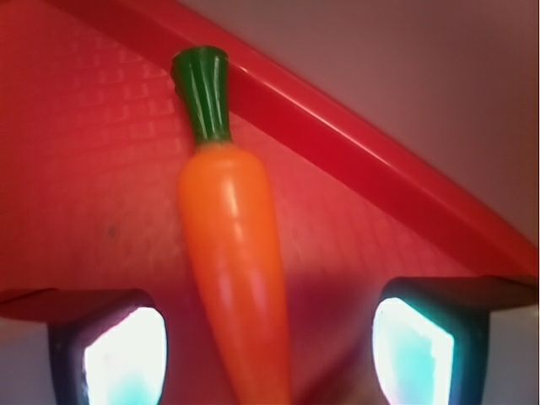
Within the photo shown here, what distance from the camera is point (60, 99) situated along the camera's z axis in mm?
102

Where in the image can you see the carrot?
(229,254)

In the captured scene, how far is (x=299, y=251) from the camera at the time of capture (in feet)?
0.359

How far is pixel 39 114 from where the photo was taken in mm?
100

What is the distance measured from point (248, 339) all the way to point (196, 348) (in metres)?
0.023

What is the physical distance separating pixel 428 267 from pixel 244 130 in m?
0.100

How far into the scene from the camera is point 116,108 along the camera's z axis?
10.6 centimetres

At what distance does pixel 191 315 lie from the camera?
9.9 cm

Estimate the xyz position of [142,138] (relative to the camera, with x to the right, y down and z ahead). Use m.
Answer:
(-0.044, -0.026, 0.106)

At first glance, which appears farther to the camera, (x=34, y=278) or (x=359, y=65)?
(x=359, y=65)

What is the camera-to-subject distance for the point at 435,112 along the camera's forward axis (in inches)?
5.18

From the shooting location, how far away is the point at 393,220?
0.394 feet

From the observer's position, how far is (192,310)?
0.099 meters

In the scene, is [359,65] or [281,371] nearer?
[281,371]

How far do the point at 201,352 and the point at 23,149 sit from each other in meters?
0.099

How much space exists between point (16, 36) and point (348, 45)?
0.146m

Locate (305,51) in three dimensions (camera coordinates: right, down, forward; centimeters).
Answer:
(2.2, -6.9, 12.1)
